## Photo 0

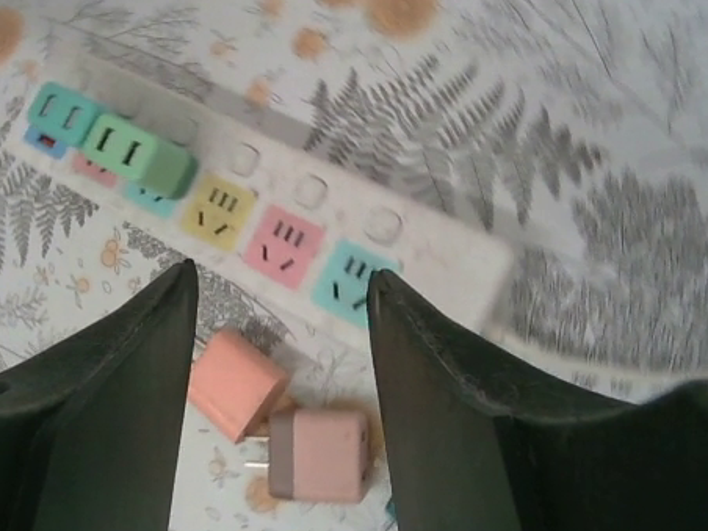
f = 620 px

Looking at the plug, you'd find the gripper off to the left in this shot.
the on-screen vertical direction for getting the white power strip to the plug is down
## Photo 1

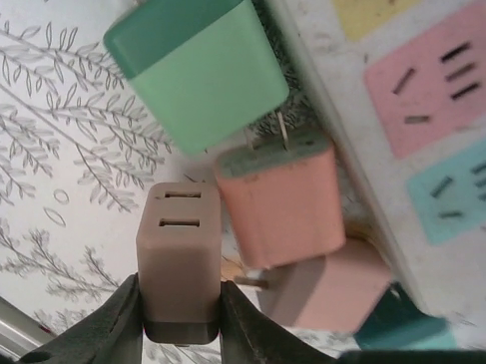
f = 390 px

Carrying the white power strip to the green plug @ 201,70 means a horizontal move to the left in the frame.
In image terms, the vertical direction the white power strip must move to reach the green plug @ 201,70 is up.
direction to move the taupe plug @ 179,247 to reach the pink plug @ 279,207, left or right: right
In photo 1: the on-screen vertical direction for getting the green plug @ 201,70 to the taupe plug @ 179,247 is down
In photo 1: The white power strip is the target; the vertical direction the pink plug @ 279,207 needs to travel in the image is up.
